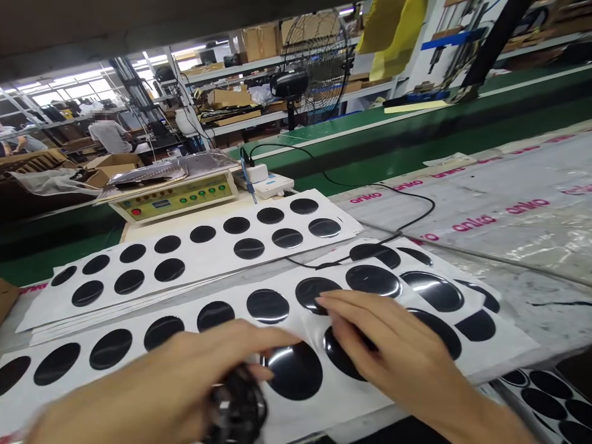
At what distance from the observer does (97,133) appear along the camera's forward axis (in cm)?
189.9

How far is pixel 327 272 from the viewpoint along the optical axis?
11.15 inches

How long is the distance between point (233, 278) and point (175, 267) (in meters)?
0.096

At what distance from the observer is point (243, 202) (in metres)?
0.400

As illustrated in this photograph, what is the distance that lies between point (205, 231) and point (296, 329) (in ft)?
0.761

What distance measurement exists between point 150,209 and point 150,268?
0.179m

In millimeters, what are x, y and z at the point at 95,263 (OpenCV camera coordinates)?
(-356, 101, 260)

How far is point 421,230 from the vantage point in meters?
0.371

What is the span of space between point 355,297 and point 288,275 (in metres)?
0.103

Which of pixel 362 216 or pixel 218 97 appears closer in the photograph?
pixel 362 216

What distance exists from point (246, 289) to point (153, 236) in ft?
0.772

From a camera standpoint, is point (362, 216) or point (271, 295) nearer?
point (271, 295)

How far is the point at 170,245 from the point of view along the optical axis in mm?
294

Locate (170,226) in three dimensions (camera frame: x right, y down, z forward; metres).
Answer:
(-0.253, 0.011, 0.342)

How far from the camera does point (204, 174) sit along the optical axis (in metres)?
0.355

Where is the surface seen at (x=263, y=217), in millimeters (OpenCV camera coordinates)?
(-59, -12, 354)

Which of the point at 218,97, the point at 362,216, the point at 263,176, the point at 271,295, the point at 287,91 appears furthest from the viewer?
the point at 218,97

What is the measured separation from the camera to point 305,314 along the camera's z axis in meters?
0.235

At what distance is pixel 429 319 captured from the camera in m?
0.245

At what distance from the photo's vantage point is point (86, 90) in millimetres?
3932

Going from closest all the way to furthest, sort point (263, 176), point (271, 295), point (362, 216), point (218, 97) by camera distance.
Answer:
point (271, 295) < point (362, 216) < point (263, 176) < point (218, 97)

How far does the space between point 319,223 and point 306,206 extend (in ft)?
0.169
